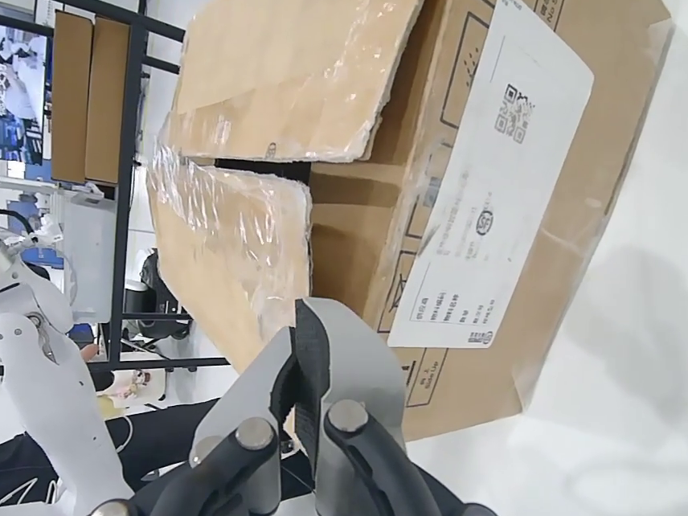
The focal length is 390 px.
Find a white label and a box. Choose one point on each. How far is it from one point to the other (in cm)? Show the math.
White label: pixel (497, 189), depth: about 16.1 cm
Box: pixel (322, 83), depth: about 15.3 cm
Offset across the image: about 8.3 cm
Depth offset = 16.1 - 15.3 = 0.8 cm
Total distance = sqrt(offset across the image^2 + depth offset^2) = sqrt(8.3^2 + 0.8^2) = 8.3 cm
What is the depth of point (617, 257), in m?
0.213
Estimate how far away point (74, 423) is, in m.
0.439
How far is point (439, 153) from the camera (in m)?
0.137
